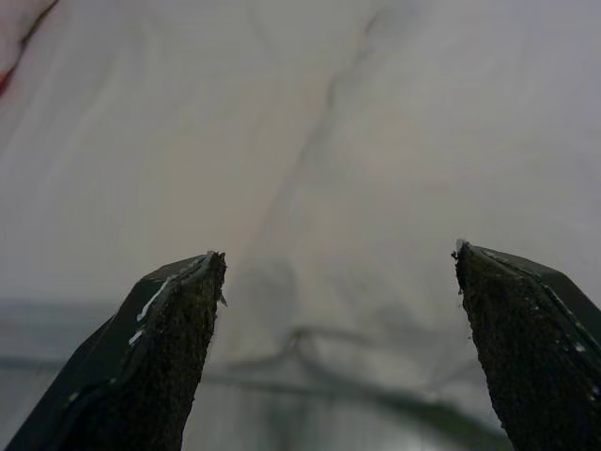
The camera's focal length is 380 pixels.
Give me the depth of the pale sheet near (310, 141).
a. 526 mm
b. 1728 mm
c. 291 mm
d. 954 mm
c.
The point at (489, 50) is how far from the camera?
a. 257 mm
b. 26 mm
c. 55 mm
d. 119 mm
a.
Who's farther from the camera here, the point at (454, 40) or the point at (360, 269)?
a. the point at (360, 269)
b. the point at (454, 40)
b.
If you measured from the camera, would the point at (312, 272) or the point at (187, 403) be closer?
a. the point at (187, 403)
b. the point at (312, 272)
a.
